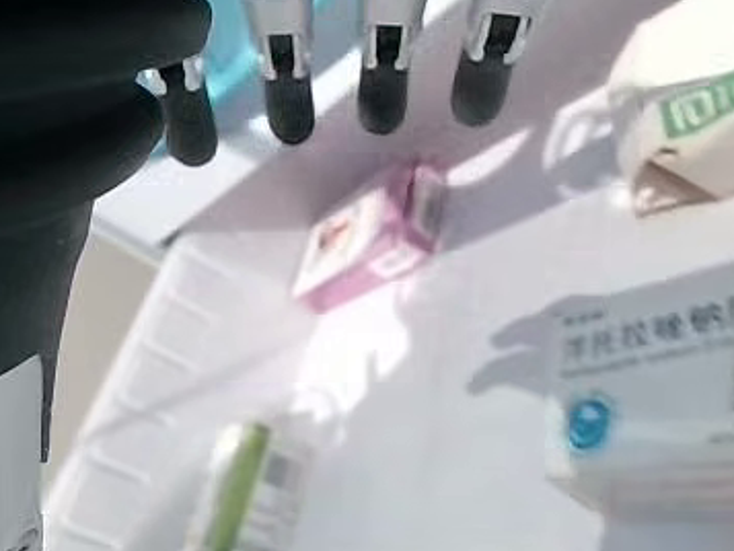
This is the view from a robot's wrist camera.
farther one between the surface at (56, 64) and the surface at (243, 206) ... the surface at (243, 206)
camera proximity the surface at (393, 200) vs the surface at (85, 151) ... the surface at (85, 151)
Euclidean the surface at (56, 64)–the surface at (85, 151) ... 1 centimetre
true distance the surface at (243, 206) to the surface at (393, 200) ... 10 centimetres
